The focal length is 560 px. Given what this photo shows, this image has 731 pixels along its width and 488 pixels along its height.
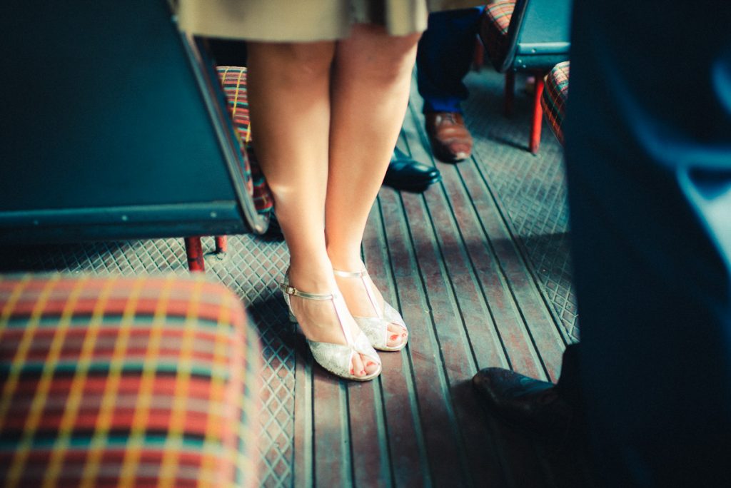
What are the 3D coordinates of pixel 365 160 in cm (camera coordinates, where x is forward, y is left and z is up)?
(97, 0, 15)

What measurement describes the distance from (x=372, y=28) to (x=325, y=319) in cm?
54

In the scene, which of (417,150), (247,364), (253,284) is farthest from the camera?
(417,150)

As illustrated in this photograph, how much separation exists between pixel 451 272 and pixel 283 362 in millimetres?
489

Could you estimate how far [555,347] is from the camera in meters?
1.18

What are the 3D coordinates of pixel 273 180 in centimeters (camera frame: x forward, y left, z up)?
(90, 15, 10)

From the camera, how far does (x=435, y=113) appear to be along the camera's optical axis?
189 cm

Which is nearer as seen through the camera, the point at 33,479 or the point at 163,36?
the point at 33,479

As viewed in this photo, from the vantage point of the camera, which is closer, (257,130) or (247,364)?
(247,364)

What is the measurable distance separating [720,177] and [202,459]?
0.52m

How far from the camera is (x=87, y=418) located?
1.40 ft

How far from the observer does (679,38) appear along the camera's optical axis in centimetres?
50

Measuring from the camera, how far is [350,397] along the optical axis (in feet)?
3.50

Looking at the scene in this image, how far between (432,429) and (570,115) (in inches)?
24.0

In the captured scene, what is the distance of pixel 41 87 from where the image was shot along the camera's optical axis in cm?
71

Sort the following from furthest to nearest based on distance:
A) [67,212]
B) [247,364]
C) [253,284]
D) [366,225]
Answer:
1. [366,225]
2. [253,284]
3. [67,212]
4. [247,364]

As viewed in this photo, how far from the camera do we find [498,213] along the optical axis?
1604mm

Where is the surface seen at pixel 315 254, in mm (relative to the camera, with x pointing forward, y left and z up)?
(1015, 92, -19)

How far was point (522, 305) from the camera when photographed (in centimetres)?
129

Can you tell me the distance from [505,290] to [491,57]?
71 cm

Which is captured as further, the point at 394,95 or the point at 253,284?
the point at 253,284

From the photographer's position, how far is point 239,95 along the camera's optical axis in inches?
42.4

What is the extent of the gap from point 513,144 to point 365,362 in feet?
3.83
